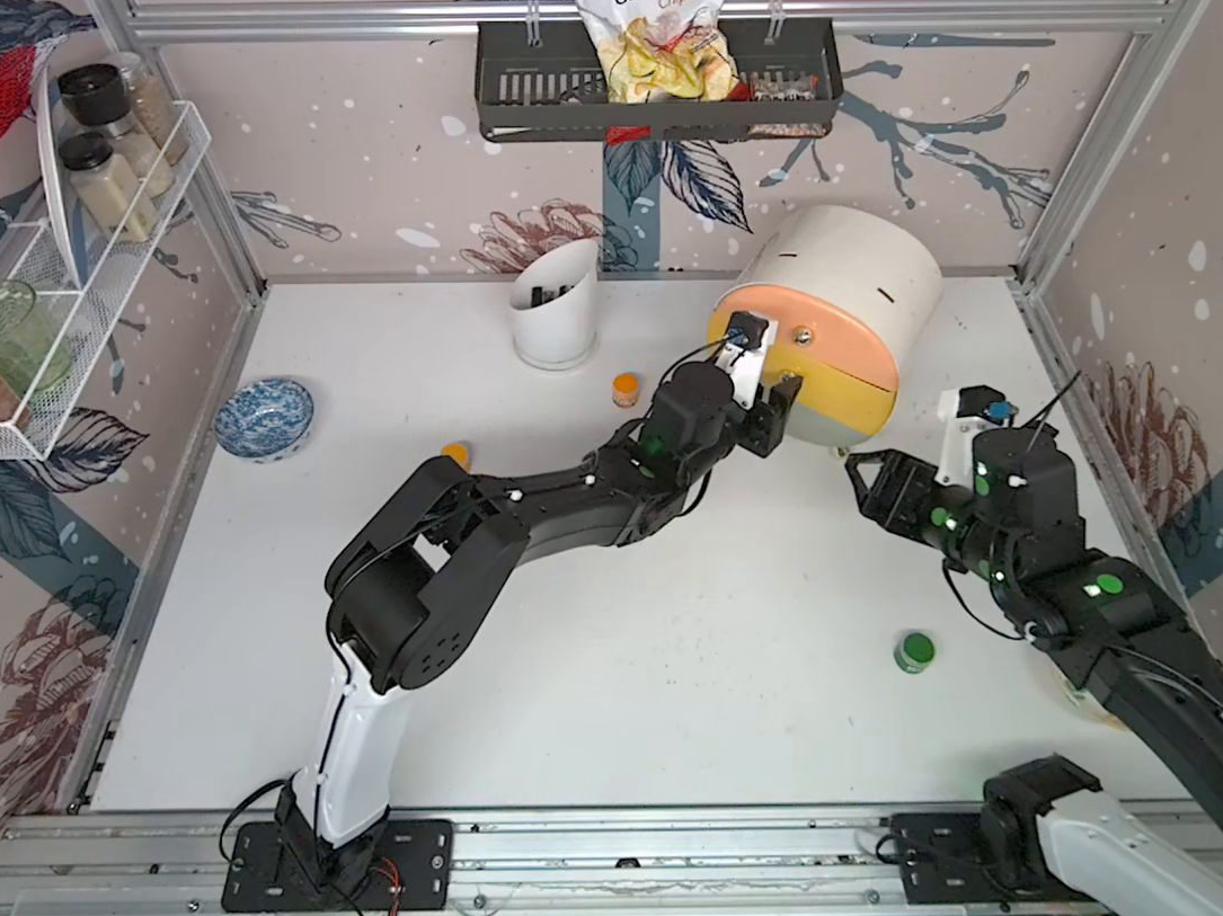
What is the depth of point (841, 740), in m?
0.830
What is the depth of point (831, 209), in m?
0.991
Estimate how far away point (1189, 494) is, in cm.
95.5
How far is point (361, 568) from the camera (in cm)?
53.8
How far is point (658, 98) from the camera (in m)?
0.877
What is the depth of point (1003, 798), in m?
0.671
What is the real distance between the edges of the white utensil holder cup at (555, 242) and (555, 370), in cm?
16.8
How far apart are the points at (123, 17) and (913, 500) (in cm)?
97.2
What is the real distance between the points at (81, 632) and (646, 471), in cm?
64.5
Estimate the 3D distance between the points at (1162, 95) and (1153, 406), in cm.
38.0
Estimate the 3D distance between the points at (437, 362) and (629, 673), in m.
0.478
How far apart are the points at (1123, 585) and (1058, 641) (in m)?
0.059
